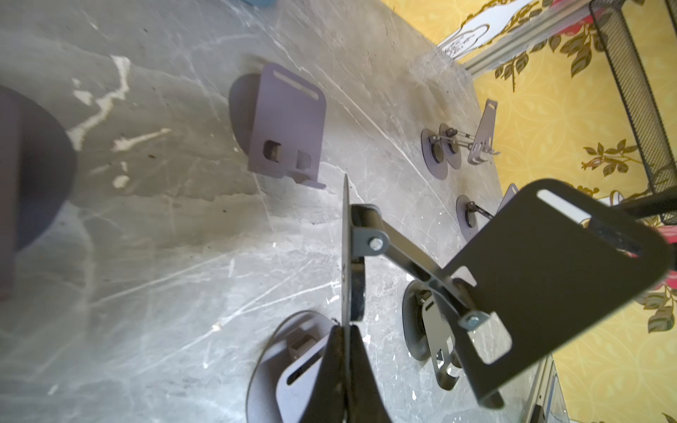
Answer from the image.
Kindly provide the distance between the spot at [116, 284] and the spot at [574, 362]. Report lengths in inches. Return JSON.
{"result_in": 36.0}
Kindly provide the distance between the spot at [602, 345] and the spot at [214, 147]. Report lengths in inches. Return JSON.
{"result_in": 34.8}
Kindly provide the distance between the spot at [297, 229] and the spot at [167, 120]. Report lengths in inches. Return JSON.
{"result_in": 4.4}
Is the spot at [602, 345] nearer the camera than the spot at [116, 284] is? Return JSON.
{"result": false}
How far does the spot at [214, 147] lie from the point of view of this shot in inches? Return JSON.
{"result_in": 6.5}
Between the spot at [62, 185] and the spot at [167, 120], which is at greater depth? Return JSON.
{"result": "spot at [167, 120]"}
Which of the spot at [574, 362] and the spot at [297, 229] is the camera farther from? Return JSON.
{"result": "spot at [574, 362]"}
